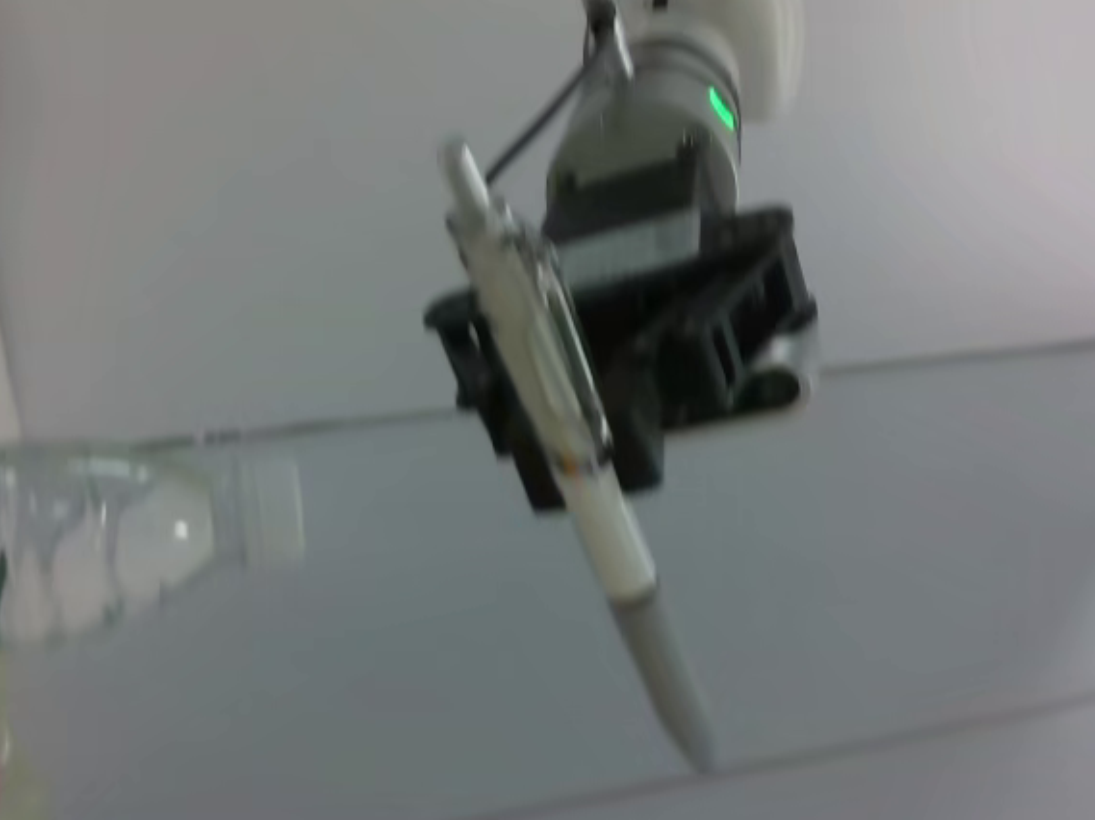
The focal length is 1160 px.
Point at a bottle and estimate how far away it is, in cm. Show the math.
Location: (12, 545)
Edges: (79, 448), (96, 627)
Size in the image = sqrt((96 - 79)^2 + (627 - 448)^2) = 180 px
Physical size ≈ 5.2 cm
Distance = focal length * physical size / size in the image = 1160 * 5.2 / 180 = 33.5 cm
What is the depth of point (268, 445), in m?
0.90
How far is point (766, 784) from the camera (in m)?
0.61
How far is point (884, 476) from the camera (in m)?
0.86
